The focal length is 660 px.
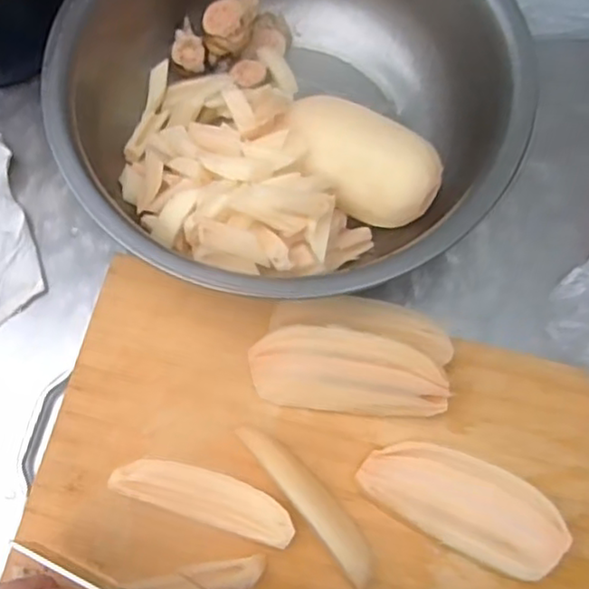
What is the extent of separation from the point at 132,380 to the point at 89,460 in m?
0.073

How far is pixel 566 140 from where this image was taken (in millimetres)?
633

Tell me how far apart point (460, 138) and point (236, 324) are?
0.240 m

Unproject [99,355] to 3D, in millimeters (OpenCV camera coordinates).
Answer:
(-161, 50, 525)

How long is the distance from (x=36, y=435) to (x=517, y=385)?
39.4cm

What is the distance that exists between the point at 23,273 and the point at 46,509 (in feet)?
0.683

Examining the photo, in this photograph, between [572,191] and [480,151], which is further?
[572,191]

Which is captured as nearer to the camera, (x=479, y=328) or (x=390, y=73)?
(x=479, y=328)

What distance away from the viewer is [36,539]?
18.34 inches

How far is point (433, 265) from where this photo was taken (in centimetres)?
59.3

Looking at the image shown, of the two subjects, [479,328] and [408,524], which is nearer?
[408,524]

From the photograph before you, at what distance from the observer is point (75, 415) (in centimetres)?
50.7

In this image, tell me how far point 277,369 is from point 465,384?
156 mm

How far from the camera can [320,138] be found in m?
0.562

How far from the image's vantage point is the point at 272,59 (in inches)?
24.61

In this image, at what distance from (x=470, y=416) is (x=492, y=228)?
0.175m

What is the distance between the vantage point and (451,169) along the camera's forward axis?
0.578 m

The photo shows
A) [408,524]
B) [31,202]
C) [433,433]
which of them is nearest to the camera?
[408,524]

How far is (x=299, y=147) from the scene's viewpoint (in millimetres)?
558

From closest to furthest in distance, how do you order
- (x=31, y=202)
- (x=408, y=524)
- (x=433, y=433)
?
1. (x=408, y=524)
2. (x=433, y=433)
3. (x=31, y=202)

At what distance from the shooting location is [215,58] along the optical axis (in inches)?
25.14

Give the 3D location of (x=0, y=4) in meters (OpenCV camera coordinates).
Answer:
(-0.267, -0.260, 0.592)

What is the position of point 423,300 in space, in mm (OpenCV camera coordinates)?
(108, 7, 582)
